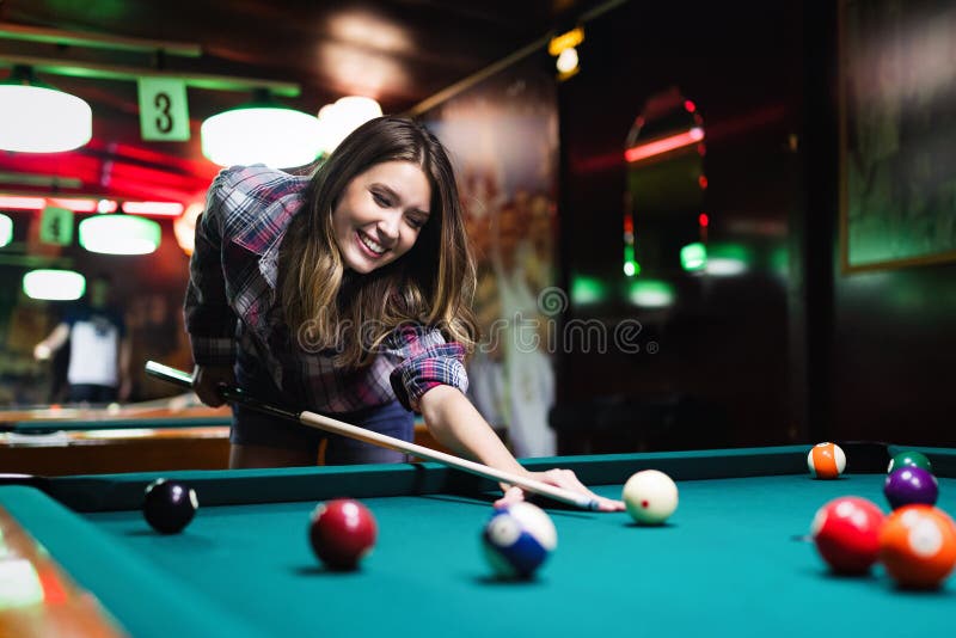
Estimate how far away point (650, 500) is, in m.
1.311
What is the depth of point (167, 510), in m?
1.187
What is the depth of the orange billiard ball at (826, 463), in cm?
190.0
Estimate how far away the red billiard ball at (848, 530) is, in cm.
97.7
